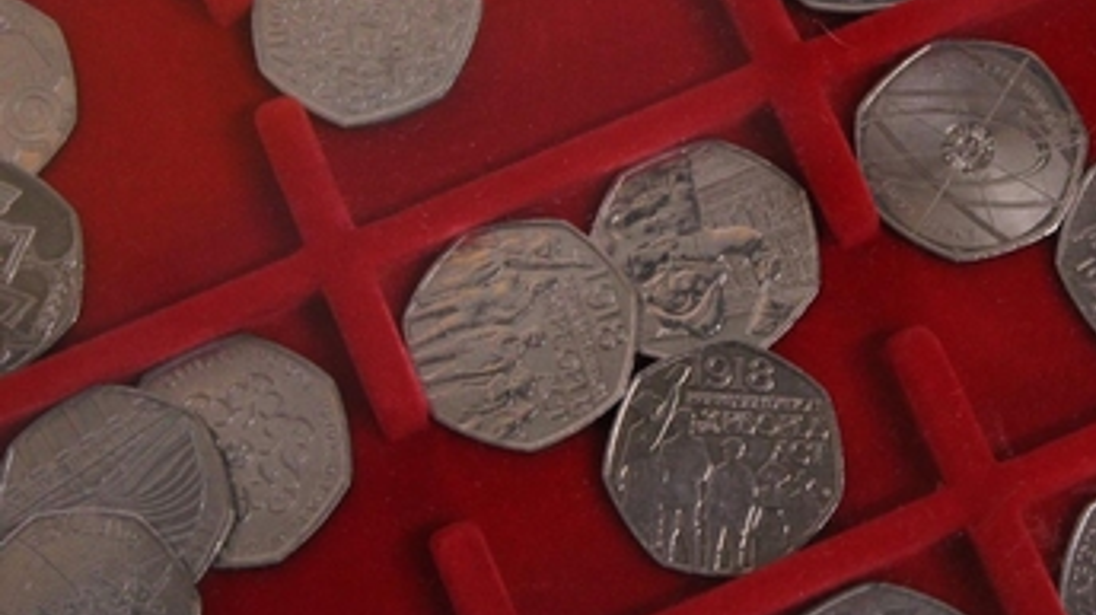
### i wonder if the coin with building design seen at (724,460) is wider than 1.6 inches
no

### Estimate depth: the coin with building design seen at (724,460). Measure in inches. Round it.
It's 12 inches away.

